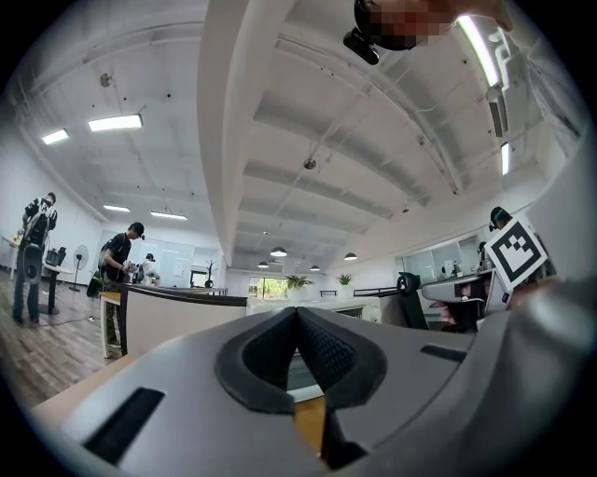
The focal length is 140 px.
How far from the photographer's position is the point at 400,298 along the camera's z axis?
71.9 cm

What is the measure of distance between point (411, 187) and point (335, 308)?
4.740 m

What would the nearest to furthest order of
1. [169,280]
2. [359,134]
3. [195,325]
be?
1. [195,325]
2. [359,134]
3. [169,280]

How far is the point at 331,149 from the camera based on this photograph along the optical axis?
236.9cm

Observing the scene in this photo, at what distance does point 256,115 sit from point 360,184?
120.15 inches

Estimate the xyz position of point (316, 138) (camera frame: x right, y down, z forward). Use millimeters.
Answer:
(412, -1836, 2211)

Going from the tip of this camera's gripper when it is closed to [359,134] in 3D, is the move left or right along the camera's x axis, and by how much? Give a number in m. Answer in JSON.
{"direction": "right", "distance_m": 1.215}

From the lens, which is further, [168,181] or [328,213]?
[328,213]

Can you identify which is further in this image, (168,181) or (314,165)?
(168,181)

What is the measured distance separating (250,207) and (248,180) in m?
1.068

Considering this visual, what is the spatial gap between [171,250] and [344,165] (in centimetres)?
566.1

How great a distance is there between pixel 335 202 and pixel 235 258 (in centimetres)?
443.2

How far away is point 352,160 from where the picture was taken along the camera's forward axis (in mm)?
2658

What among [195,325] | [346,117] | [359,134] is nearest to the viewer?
[195,325]

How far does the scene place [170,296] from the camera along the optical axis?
0.399 m

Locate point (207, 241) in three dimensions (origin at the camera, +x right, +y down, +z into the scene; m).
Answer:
(-2.931, 0.077, 4.356)

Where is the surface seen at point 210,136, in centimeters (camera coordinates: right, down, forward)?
(-65.8, -81.5, 86.6)

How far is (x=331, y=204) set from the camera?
440.4 cm

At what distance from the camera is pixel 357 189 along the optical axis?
375.4cm

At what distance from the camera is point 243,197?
3.951m

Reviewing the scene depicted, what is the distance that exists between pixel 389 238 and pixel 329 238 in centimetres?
245.0

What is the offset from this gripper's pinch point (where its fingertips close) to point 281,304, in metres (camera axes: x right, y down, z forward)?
(-0.038, 0.103, 0.211)

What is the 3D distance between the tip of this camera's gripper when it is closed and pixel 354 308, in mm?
345

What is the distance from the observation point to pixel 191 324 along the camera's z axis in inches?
15.49

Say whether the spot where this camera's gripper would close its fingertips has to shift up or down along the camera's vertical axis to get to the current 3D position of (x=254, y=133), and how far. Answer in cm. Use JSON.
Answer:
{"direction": "up", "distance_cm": 202.8}

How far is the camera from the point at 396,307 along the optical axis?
0.811 metres
